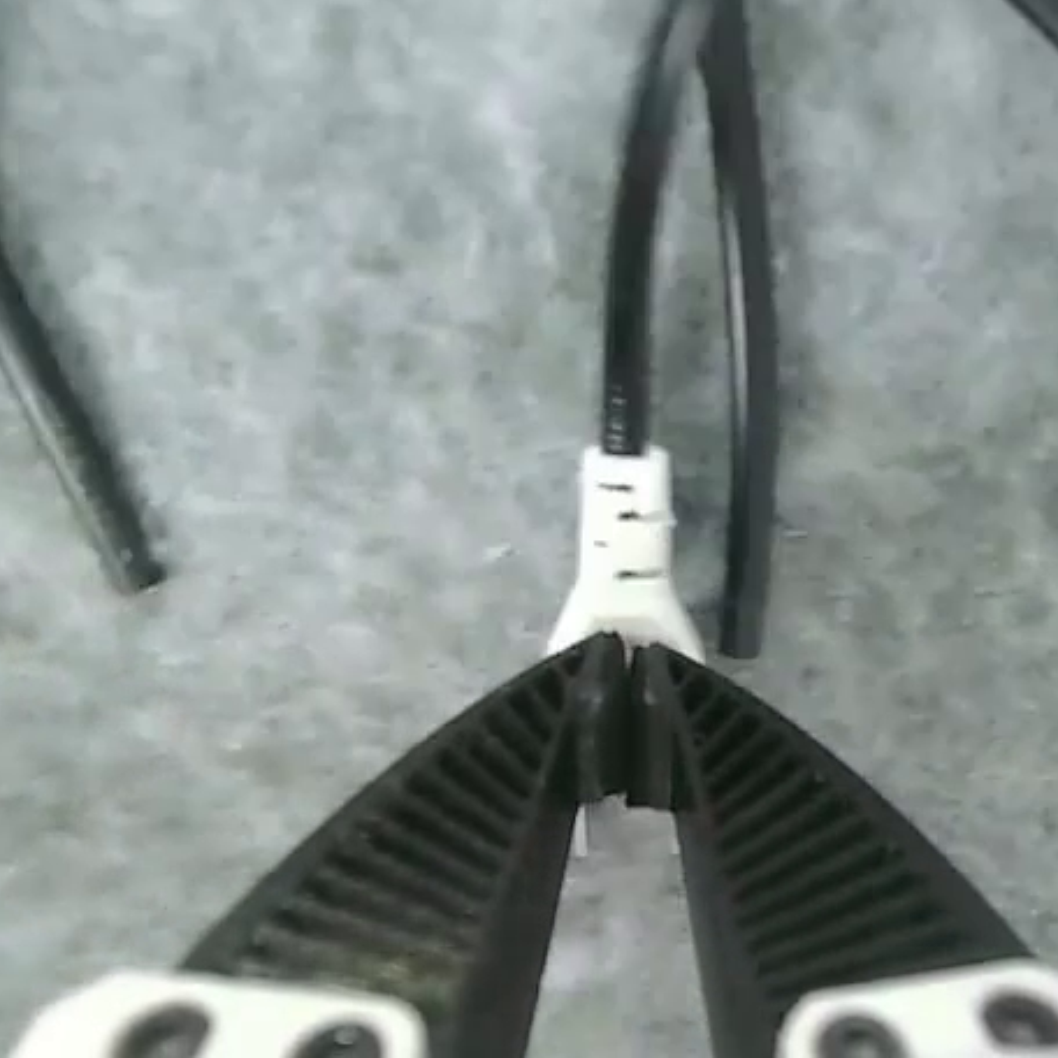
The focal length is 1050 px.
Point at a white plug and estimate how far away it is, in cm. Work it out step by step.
Location: (629, 537)
Endpoints: (626, 635), (634, 455)
Apparent size = √((634 - 626)² + (635 - 455)²) = 180 px
Actual size ≈ 2.3 cm
Distance = focal length · actual size / apparent size = 1050 · 2.3 / 180 = 13.4 cm
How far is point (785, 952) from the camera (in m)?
0.08
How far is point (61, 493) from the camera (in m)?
0.13
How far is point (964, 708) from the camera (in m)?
0.14
